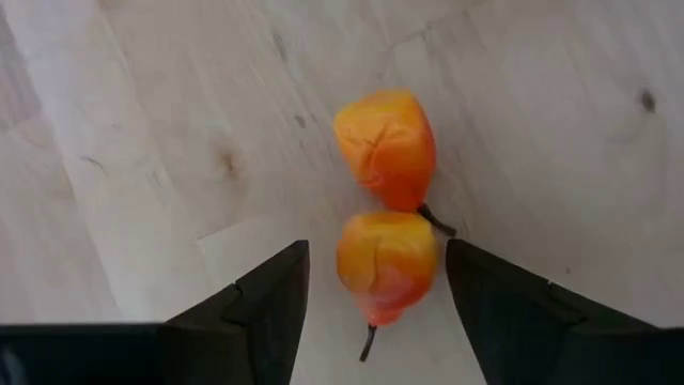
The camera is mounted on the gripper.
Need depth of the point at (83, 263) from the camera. Roughly 15.0 cm
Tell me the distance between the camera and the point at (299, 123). Roughly 12.0 cm
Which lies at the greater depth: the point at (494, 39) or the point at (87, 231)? The point at (87, 231)
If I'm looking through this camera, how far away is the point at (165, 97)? Roughly 13.2 cm
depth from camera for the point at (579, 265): Roughly 10.0 cm
